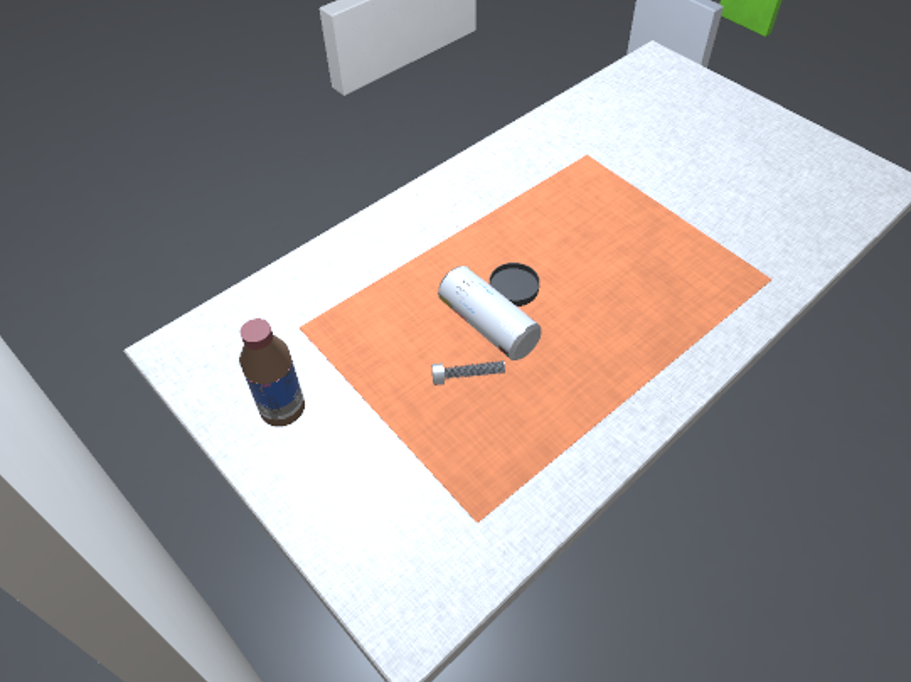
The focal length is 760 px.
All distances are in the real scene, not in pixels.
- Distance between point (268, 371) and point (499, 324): 26.7cm
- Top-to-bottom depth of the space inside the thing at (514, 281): 1.0cm
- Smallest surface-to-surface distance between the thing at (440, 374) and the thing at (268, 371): 14.8cm
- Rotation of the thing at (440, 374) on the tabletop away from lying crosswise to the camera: 7 deg
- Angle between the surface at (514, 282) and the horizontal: 0 deg
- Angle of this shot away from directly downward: 37 deg
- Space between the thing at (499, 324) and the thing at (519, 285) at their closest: 1.1cm
